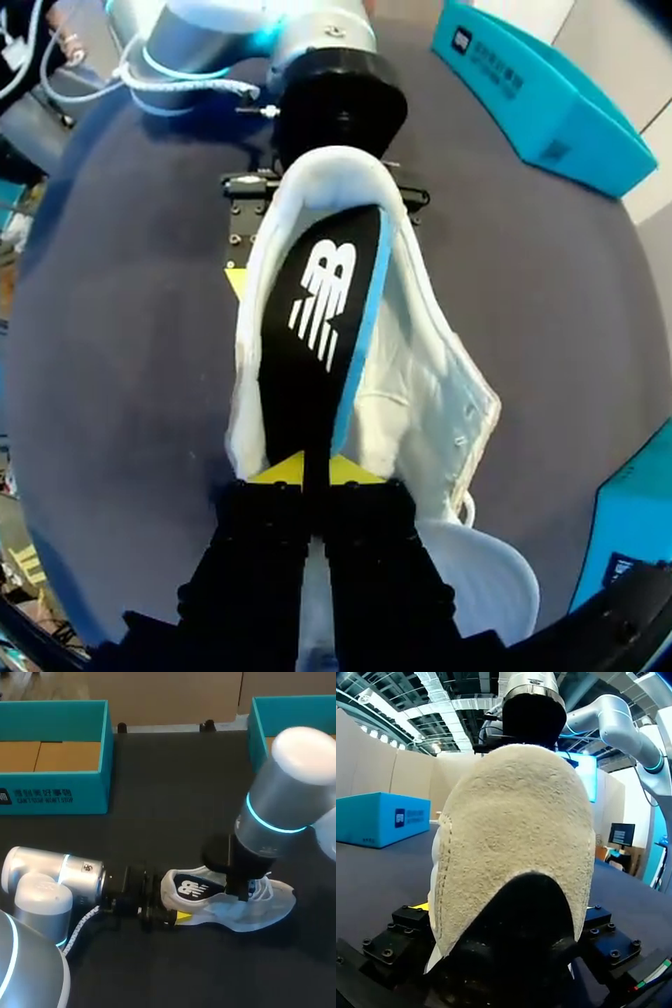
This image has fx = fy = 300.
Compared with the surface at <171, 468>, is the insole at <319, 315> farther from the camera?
no
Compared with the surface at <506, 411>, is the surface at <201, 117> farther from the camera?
yes
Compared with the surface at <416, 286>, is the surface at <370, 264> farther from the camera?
no
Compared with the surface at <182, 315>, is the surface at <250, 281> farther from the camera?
no
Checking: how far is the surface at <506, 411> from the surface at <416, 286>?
approximately 153 millimeters
